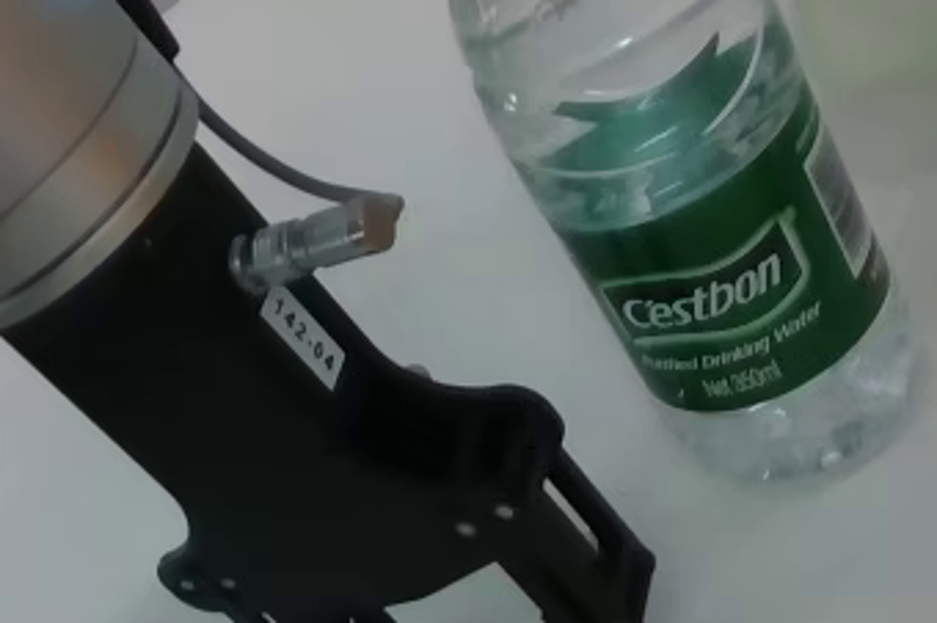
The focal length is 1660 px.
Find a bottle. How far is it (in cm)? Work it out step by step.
Pixel: (626, 48)
Endpoints: (549, 218), (815, 104)
Apparent size = √((815 - 549)² + (218 - 104)²) = 289 px
True size ≈ 5.6 cm
Distance = focal length · true size / apparent size = 1660 · 5.6 / 289 = 32.2 cm
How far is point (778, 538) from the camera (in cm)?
37.2
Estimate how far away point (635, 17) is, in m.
0.306
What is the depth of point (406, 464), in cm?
29.8
